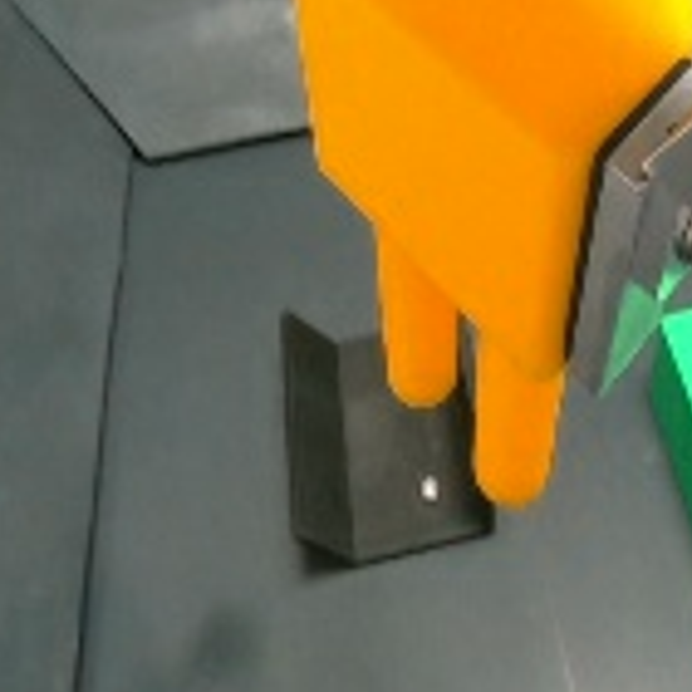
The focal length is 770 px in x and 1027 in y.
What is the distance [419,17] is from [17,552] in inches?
14.38

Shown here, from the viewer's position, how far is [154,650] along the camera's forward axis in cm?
41.8

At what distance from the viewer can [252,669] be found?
1.323 feet

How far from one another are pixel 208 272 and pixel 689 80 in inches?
18.55

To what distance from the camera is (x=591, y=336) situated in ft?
0.415

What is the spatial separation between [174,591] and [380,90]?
34.1 cm

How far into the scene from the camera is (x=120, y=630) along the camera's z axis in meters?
0.426

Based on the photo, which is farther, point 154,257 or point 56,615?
point 154,257

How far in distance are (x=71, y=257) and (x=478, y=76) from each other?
46.5 cm

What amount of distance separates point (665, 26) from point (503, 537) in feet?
1.071

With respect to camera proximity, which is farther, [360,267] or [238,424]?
[360,267]

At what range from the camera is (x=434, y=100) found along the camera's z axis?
0.408 feet

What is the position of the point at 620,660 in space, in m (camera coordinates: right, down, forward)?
(0.139, 0.119, 0.373)

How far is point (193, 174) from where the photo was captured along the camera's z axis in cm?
61.1

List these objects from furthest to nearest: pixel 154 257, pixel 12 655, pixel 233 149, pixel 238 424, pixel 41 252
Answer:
pixel 233 149 → pixel 154 257 → pixel 41 252 → pixel 238 424 → pixel 12 655

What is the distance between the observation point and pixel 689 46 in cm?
11.2

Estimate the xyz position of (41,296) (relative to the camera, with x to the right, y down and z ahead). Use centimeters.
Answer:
(-18.9, -2.3, 50.2)

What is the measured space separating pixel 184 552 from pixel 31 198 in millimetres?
218

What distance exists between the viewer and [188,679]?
0.407 meters

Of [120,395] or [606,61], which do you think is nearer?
[606,61]

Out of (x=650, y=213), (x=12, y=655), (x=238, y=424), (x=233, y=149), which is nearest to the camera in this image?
(x=650, y=213)

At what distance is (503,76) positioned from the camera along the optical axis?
4.45 inches

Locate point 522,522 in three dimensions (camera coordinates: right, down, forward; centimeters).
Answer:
(9.9, 7.4, 41.9)
